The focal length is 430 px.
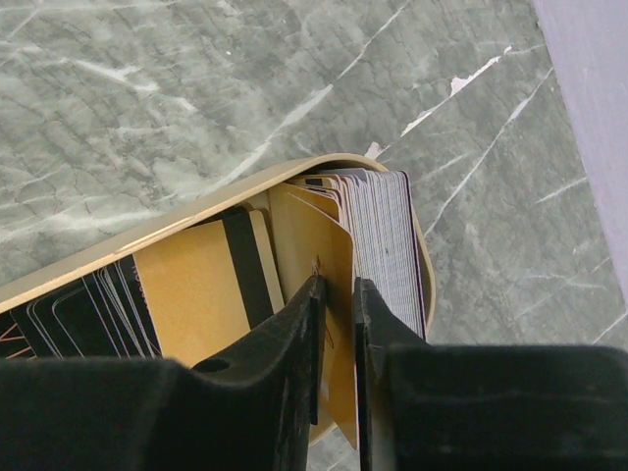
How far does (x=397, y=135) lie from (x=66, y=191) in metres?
0.153

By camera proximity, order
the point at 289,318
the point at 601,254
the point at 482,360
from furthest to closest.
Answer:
the point at 601,254
the point at 289,318
the point at 482,360

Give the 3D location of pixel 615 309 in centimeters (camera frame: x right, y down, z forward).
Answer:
(27.3, 6.7, 35.8)

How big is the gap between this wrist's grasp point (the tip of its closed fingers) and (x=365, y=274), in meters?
0.013

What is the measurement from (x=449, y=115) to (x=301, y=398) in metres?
0.203

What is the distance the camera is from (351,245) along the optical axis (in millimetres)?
128

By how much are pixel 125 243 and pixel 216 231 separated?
36 mm

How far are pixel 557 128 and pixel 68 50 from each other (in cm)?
29.4

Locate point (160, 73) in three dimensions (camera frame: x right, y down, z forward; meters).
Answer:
(-0.059, -0.063, 0.171)

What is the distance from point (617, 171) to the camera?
0.297 metres

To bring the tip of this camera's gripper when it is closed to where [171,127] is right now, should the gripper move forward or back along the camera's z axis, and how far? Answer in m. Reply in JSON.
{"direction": "forward", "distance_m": 0.026}

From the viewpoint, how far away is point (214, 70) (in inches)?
7.07

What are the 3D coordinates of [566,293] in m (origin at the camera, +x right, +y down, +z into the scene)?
(0.200, 0.046, 0.317)

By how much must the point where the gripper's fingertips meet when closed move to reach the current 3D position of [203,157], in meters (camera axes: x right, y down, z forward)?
(-0.055, -0.050, 0.032)

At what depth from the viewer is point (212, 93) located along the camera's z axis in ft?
0.592

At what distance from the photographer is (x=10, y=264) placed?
0.512 feet

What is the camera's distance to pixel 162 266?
0.166m

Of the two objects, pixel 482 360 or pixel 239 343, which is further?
pixel 239 343

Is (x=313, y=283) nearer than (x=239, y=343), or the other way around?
(x=239, y=343)

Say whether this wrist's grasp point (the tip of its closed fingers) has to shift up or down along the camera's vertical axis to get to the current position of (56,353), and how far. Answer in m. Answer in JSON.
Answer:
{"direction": "down", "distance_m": 0.022}

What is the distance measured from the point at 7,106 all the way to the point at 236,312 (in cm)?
10.7

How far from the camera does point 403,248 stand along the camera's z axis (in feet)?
0.478

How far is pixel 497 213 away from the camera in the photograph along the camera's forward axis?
0.884 feet

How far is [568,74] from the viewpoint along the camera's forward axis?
11.06 inches

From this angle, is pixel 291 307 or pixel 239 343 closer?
pixel 239 343

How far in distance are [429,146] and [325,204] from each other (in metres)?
0.123

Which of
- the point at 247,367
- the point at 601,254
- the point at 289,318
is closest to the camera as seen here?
the point at 247,367
